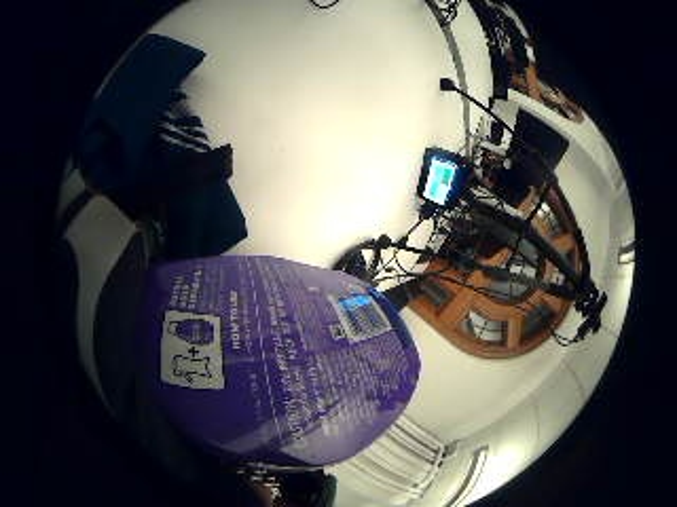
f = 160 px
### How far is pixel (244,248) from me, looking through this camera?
Its depth is about 165 millimeters.

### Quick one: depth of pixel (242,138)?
106 millimeters from the camera.

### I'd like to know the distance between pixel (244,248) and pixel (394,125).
They're about 282 millimeters apart.

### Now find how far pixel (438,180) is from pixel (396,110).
About 195 millimeters, straight-line.

